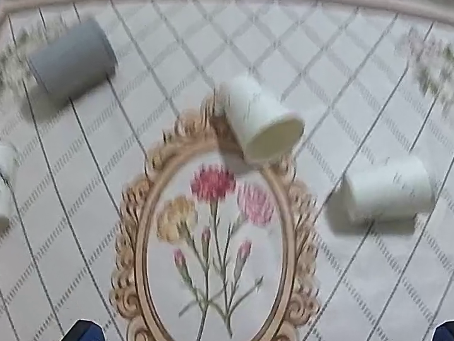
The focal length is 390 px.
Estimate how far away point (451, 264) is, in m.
0.420
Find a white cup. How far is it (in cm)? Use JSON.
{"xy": [266, 129], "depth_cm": 38.9}
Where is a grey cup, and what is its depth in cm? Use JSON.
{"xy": [80, 57], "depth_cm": 41.1}
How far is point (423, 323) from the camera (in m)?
0.393
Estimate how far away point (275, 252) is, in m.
0.410
